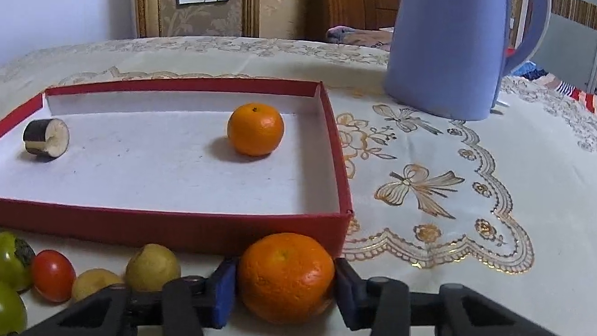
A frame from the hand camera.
If a push sent the orange @ (285, 272) sliding toward the blue kettle, which direction would it head from the camera's viewpoint, right or left?
Right.
If you sort the red tomato @ (53, 272) and the blue kettle by x ascending, which is at index 0, the red tomato @ (53, 272) or the blue kettle?
The red tomato.
With y measured upward from the image's bottom edge, which of the blue kettle or the red tomato @ (53, 272) comes first when sorting by y ascending?
The red tomato.
If a depth cutoff kept only the closer of the red tomato @ (53, 272) and the blue kettle, would the red tomato @ (53, 272) be cut out?
No.
In a camera frame with z pointing forward, is the z-offset from the blue kettle to the yellowish fruit @ (154, 266) negative or positive?
Negative.
If the yellowish fruit @ (154, 266) were slid straight toward the orange @ (285, 272), would it move left or right across the image?
Right.
